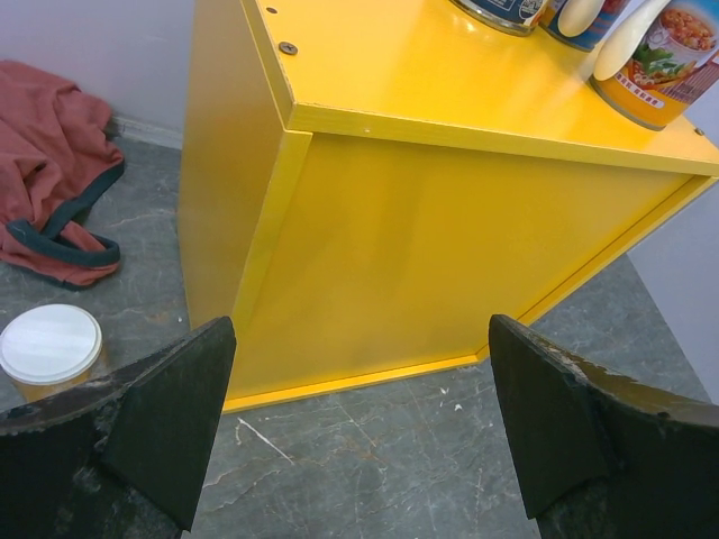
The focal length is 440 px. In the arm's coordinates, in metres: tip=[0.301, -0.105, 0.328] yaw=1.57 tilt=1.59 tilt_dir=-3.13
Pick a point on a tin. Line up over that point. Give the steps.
Tin: at (515, 17)
Going straight down, the gripper lands at: (223, 515)
Error right in the picture ≈ 0.093 m
Error up in the picture ≈ 0.240 m
Picture right, in the arm's axes = (cos(yaw), sin(yaw)) = (cos(1.57), sin(1.57)) = (0.001, 1.000)
Picture up, in the arm's axes = (-sin(yaw), cos(yaw)) = (-1.000, 0.001)
Move = error right * picture right + error up * picture up = 0.093 * (0.001, 1.000) + 0.240 * (-1.000, 0.001) = (-0.240, 0.093) m
Goal = tip + move = (0.301, -0.105) + (-0.240, 0.093) = (0.061, -0.012) m
Length of the move = sqrt((-0.240)^2 + 0.093^2) = 0.257 m
Lined up before moving (within 0.02 m)? 0.257 >= 0.02, so no
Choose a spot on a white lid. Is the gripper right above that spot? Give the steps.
White lid: at (51, 343)
Going straight down, the gripper lands at: (223, 515)
Error right in the picture ≈ -0.160 m
Error up in the picture ≈ 0.093 m
Picture right, in the arm's axes = (cos(yaw), sin(yaw)) = (cos(1.57), sin(1.57)) = (0.001, 1.000)
Picture up, in the arm's axes = (-sin(yaw), cos(yaw)) = (-1.000, 0.001)
Move = error right * picture right + error up * picture up = -0.160 * (0.001, 1.000) + 0.093 * (-1.000, 0.001) = (-0.093, -0.160) m
Goal = tip + move = (0.301, -0.105) + (-0.093, -0.160) = (0.208, -0.265) m
Length of the move = sqrt((-0.093)^2 + (-0.160)^2) = 0.185 m
Lined up (within 0.02 m)? 0.185 >= 0.02, so no
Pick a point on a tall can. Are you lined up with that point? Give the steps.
Tall can: at (657, 62)
Going straight down, the gripper lands at: (223, 515)
Error right in the picture ≈ 0.169 m
Error up in the picture ≈ 0.189 m
Picture right, in the arm's axes = (cos(yaw), sin(yaw)) = (cos(1.57), sin(1.57)) = (0.001, 1.000)
Picture up, in the arm's axes = (-sin(yaw), cos(yaw)) = (-1.000, 0.001)
Move = error right * picture right + error up * picture up = 0.169 * (0.001, 1.000) + 0.189 * (-1.000, 0.001) = (-0.189, 0.169) m
Goal = tip + move = (0.301, -0.105) + (-0.189, 0.169) = (0.112, 0.064) m
Length of the move = sqrt((-0.189)^2 + 0.169^2) = 0.254 m
Lined up (within 0.02 m)? 0.254 >= 0.02, so no
